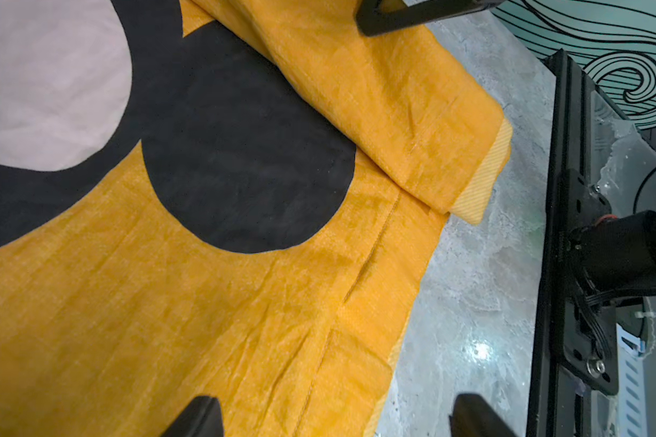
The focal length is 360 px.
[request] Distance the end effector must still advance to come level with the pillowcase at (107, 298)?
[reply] Something like 2.5 in.
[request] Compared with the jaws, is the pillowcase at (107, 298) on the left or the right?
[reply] Left, no doubt.
